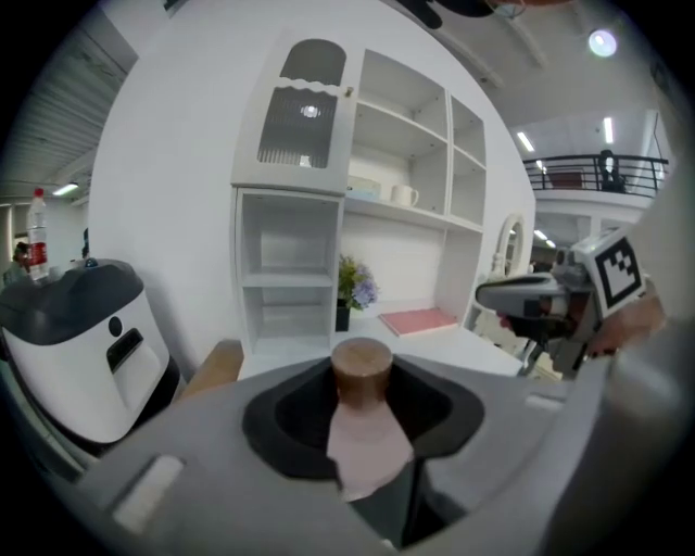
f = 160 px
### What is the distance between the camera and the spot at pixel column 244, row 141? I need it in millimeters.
It's 286 millimeters away.

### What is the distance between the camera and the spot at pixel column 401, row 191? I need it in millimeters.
It's 544 millimeters away.

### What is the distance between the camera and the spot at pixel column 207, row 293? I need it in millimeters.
It's 545 millimeters away.

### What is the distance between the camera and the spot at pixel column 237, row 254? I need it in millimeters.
It's 365 millimeters away.

